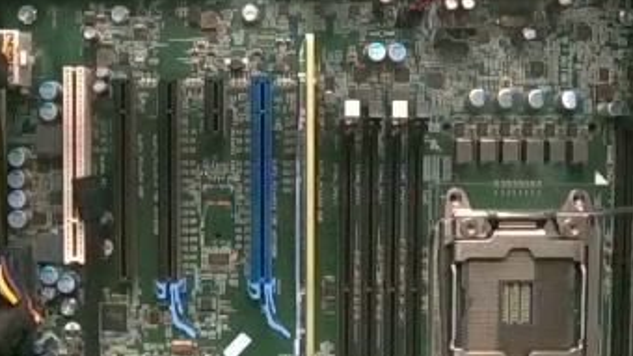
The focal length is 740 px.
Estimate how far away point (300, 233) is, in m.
0.33
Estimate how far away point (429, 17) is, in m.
0.33
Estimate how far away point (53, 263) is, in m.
0.33
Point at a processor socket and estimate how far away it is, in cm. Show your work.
Pixel: (514, 276)
Opposite edges: (430, 301), (598, 301)
Span in pixels = 598 - 430 = 168 px
True span: about 7.7 cm
Distance = focal length * true span / span in pixels = 740 * 7.7 / 168 = 33.9 cm
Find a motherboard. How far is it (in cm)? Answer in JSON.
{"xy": [382, 196], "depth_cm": 32.9}
